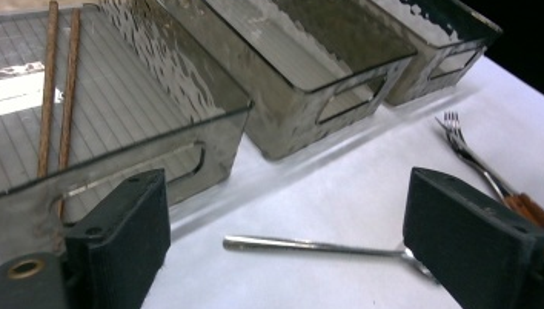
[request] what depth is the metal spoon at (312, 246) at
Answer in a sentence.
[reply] In this image, the depth of the metal spoon at (312, 246) is roughly 9.2 inches.
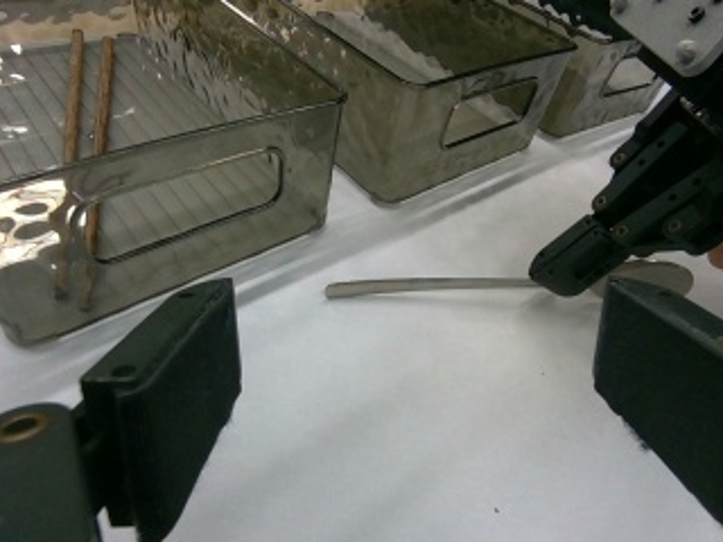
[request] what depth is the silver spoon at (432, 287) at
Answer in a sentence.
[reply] In this image, the depth of the silver spoon at (432, 287) is roughly 9.8 inches.
